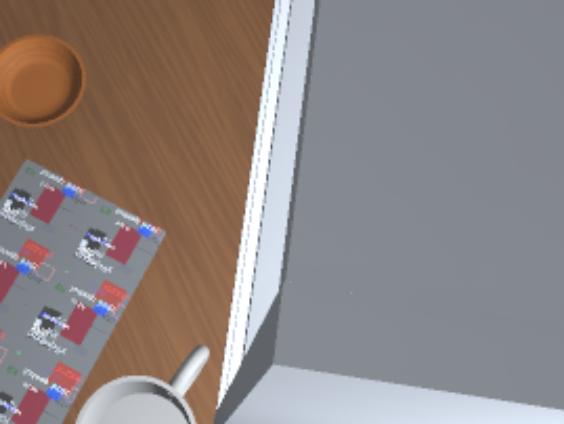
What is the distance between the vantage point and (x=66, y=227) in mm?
706

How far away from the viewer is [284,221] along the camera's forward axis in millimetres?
382

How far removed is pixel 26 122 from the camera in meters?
0.717

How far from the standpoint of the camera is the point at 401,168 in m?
0.221

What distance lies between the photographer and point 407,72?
227 mm

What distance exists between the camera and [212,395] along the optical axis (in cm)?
69.6
